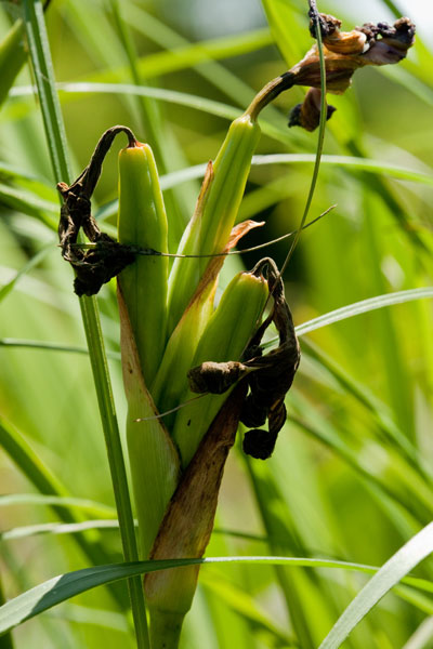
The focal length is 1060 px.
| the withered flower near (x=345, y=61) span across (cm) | 1.6 |
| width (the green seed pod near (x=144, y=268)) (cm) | 1.0 |
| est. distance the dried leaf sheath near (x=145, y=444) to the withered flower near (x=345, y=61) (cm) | 10.3 |
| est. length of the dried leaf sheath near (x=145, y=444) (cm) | 6.1 |
